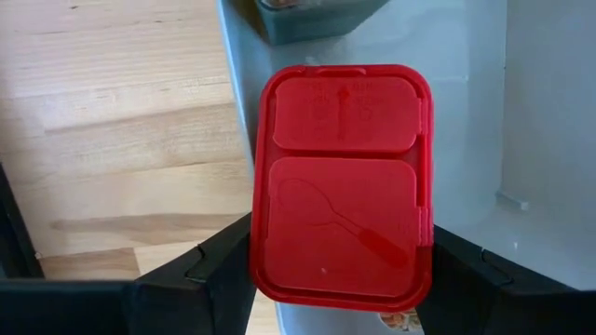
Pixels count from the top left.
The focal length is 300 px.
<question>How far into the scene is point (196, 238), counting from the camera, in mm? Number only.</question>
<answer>184</answer>
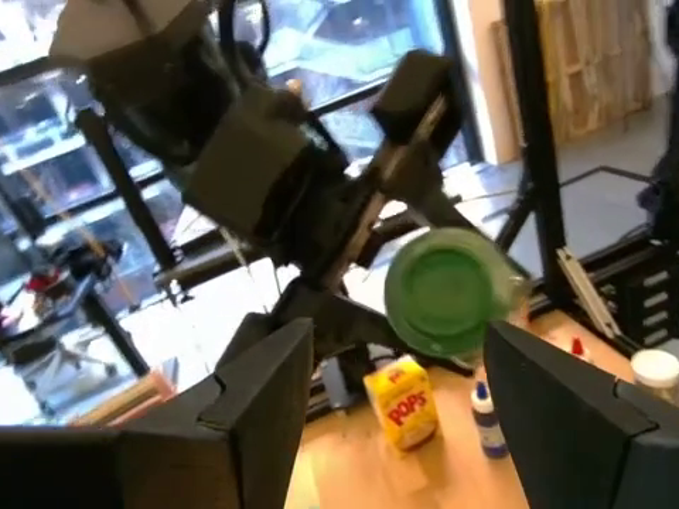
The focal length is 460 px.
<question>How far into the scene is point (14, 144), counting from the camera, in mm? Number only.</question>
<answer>3062</answer>
